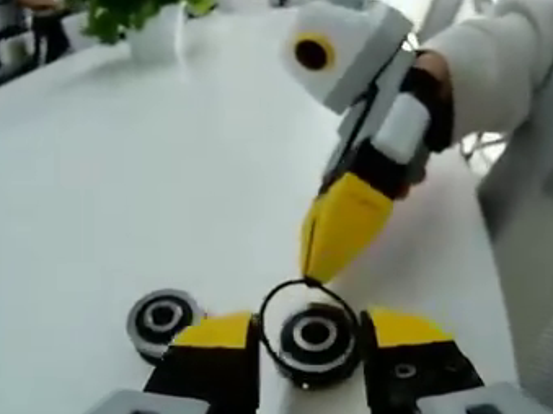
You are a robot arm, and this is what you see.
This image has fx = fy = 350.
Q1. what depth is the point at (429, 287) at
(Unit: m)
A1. 0.185 meters

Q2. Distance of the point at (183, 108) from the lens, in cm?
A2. 44.4 centimeters

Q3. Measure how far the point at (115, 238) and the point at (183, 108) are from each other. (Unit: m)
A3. 0.259 meters

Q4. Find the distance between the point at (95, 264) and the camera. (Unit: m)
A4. 0.217 meters

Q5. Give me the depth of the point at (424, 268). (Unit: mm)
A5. 197 millimeters

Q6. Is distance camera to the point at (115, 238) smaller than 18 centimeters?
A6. no

